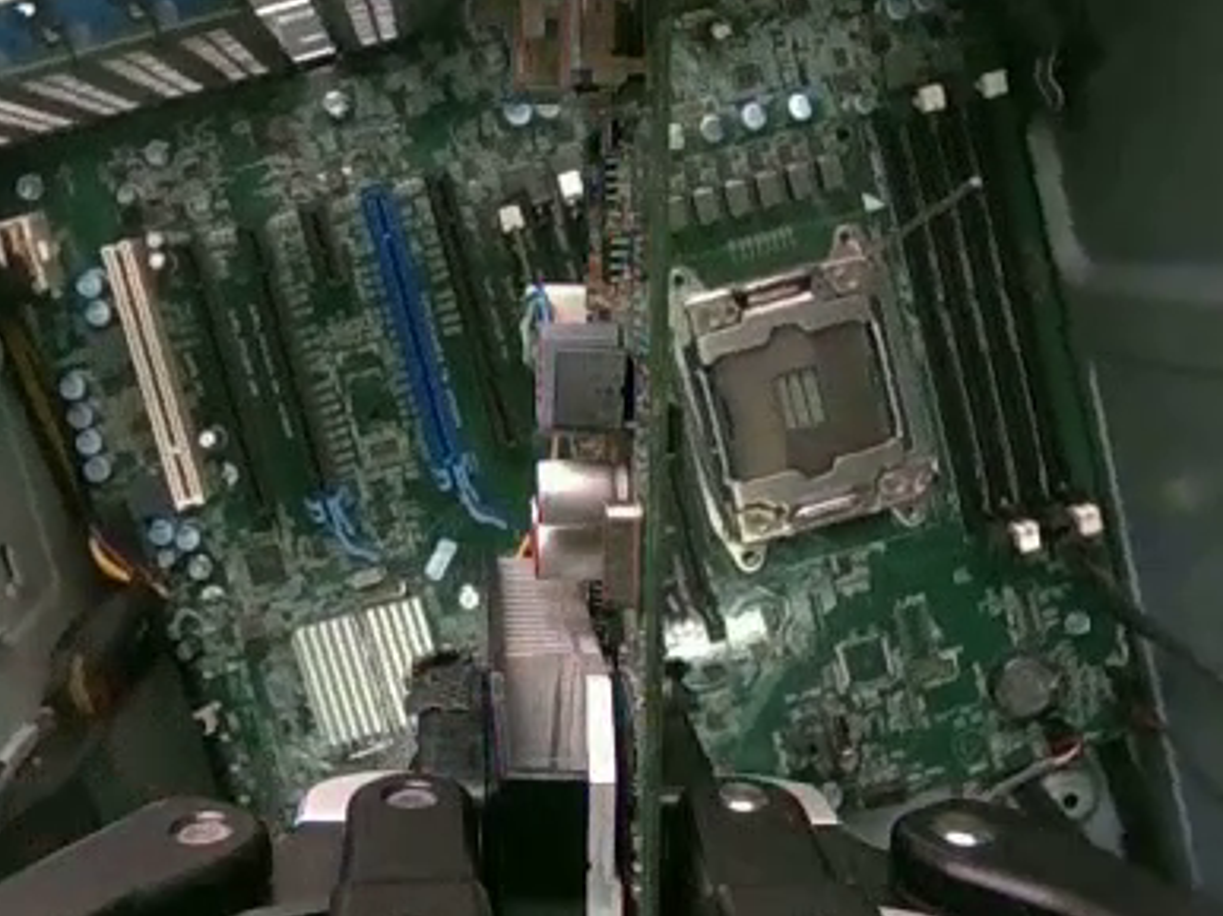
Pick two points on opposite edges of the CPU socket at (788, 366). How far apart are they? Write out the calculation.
True size ≈ 8.3 cm
Opposite edges: (763, 276), (832, 520)
Apparent size = √((832 - 763)² + (520 - 276)²) = 254 px
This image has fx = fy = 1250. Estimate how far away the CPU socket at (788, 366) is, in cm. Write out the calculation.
Depth = focal length · true size / apparent size = 1250 · 8.3 / 254 = 40.8 cm
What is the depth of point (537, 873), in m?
0.12
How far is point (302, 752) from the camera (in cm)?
41.2
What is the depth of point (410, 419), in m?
0.41
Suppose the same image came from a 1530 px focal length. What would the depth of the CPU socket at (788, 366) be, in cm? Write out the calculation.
Depth = focal length · true size / apparent size = 1530 · 8.3 / 254 = 50.0 cm
